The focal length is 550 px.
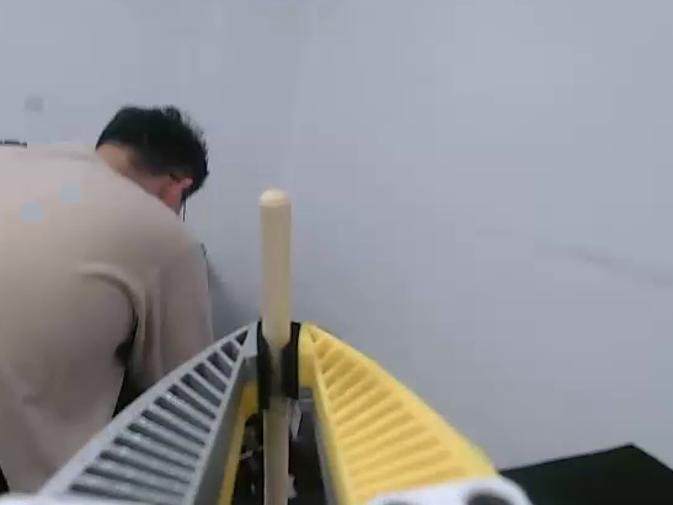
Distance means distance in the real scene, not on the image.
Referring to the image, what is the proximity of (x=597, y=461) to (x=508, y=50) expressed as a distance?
22.67 inches

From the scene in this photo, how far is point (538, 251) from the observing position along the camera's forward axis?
2.605ft

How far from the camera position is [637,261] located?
687 millimetres

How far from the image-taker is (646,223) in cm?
68.2

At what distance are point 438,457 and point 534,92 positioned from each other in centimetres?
81.0

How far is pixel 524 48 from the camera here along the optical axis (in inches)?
32.42

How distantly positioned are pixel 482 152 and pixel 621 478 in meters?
0.483

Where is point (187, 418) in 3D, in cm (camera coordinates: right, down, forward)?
(-2.6, 2.9, 9.7)

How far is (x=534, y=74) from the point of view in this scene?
2.655 ft

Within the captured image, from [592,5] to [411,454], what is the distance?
82.0cm

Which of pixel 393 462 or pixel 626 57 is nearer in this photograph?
pixel 393 462

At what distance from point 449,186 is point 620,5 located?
1.112 ft

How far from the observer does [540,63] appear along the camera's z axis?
80.3 cm

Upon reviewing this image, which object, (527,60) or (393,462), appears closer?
(393,462)

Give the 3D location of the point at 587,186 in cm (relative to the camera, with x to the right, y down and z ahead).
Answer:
(32.8, -8.7, 74.0)

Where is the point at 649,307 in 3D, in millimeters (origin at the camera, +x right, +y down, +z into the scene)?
(370, 65, 676)

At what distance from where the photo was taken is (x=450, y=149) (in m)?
0.924

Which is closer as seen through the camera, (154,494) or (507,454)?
(154,494)

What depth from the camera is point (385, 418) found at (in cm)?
9.9

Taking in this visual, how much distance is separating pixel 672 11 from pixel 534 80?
7.21 inches

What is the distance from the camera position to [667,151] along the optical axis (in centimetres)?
66.6
